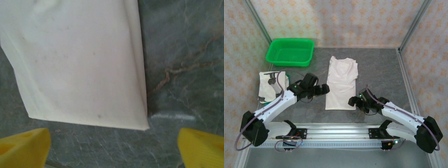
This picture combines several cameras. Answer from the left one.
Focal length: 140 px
<question>In the wrist view, how should the gripper be shifted to sit in line with the folded white t-shirt near (80, 63), in m? A rough figure will do.</question>
<answer>0.04 m to the left and 0.03 m up should do it.</answer>
<question>If the hand keeps moving straight where it points, how far until the fingertips are level with the folded white t-shirt near (80, 63), in m? A rough figure will do.</question>
<answer>0.08 m in the pointing direction.</answer>
